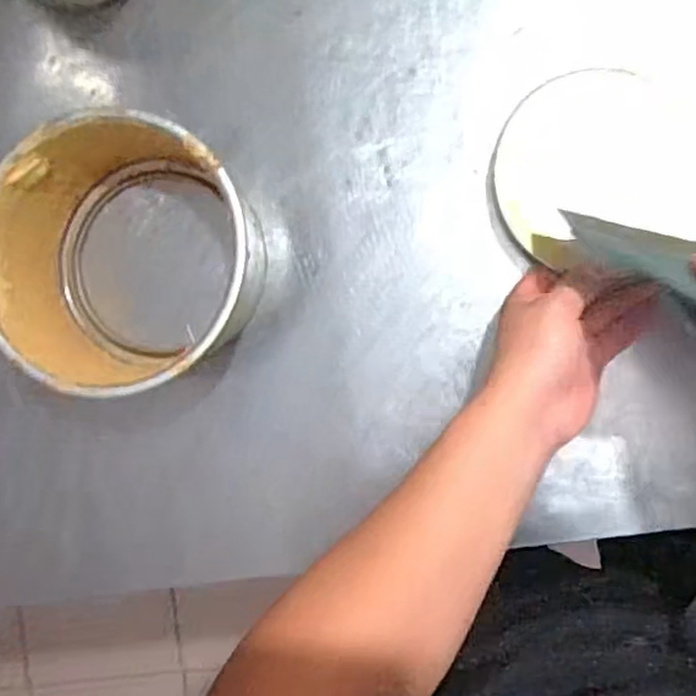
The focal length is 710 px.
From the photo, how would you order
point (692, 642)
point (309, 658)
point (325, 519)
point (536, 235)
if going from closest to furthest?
1. point (309, 658)
2. point (692, 642)
3. point (536, 235)
4. point (325, 519)

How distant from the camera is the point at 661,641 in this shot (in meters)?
0.362

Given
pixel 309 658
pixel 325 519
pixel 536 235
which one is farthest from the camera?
pixel 325 519

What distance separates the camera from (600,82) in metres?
0.422

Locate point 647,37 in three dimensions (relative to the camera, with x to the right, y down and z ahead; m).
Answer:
(0.189, -0.196, 0.416)

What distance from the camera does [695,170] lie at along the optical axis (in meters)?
0.416

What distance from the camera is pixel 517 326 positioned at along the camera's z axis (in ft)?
1.249

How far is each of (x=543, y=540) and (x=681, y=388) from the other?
0.129 metres

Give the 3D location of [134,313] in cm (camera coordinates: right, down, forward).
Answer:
(-14.1, -2.5, 50.2)

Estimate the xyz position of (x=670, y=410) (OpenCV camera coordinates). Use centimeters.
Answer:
(20.5, 4.0, 42.8)

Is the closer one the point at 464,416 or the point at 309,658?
the point at 309,658

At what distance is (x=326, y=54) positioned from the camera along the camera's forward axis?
1.529ft

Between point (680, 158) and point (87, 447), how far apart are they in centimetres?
42.7

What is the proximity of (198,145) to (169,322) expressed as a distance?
0.137m

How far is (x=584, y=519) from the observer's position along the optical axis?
16.98 inches

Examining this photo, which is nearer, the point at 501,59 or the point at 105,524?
the point at 501,59

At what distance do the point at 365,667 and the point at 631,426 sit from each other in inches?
8.88

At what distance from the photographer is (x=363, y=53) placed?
460 mm

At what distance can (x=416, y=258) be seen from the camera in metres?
0.456

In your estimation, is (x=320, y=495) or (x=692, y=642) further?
(x=320, y=495)

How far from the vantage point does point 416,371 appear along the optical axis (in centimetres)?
45.3

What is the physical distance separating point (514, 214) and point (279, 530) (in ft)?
0.837

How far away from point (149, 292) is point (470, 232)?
8.68 inches
